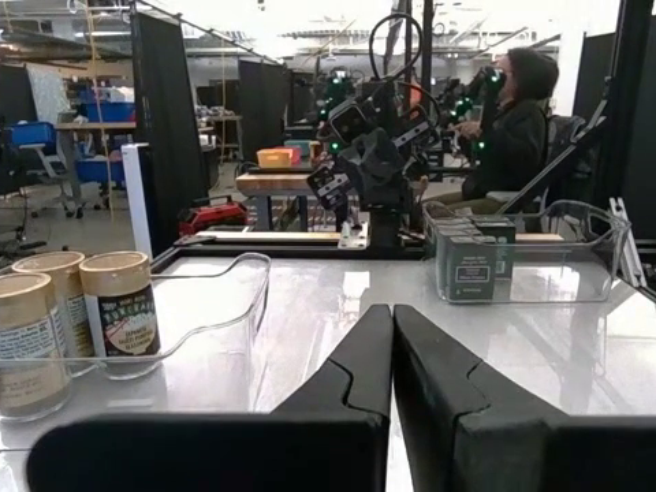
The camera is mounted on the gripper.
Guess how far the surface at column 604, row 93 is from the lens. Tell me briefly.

Close to 25.7 inches.

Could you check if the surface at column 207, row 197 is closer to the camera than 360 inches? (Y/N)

Y

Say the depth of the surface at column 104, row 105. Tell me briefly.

Roughly 189.8 inches.

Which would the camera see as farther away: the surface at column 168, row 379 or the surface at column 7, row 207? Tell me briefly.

The more distant is the surface at column 7, row 207.

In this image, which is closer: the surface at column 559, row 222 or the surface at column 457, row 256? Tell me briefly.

The nearer one is the surface at column 457, row 256.

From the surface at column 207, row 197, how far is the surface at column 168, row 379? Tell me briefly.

approx 138.2 inches

